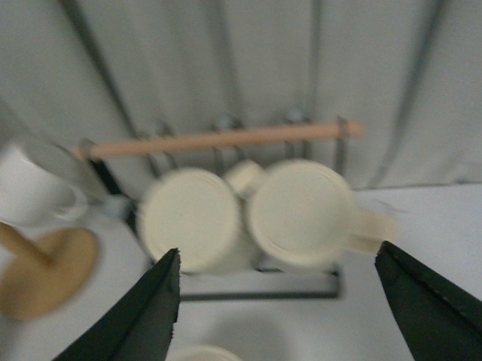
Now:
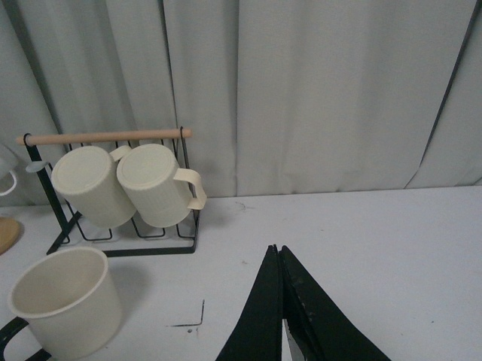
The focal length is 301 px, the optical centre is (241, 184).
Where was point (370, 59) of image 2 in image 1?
out of view
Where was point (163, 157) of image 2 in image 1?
[330, 193]
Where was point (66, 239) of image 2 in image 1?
hidden
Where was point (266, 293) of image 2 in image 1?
on the gripper
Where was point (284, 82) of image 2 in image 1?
out of view
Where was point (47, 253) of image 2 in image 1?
hidden
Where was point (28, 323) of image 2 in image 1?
out of view
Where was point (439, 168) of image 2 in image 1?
out of view
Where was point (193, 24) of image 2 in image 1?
out of view
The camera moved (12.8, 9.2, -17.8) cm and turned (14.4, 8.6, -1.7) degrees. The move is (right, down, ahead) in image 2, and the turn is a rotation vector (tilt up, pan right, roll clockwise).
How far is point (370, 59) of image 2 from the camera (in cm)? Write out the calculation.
Match in image 1: out of view, so can't triangulate
Depth by eye ≈ 44.1 cm
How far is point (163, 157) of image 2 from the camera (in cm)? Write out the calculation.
Match in image 1: (330, 193)
Lens distortion: small
Without the rotation = (330, 193) rotated by (-14.4, -8.6, 1.7) degrees = (284, 272)
Shift in x = 284 - 163 = 121 px
Pixels from centre = 284 - 241 = 43 px
Depth = (focal length × move right - pixels from centre × move ahead) / shift = (301 × 12.8 - 43 × (-17.8)) / 121 = (3852.8 - (-765.4)) / 121 = 4618.2 / 121 = 38.2 cm
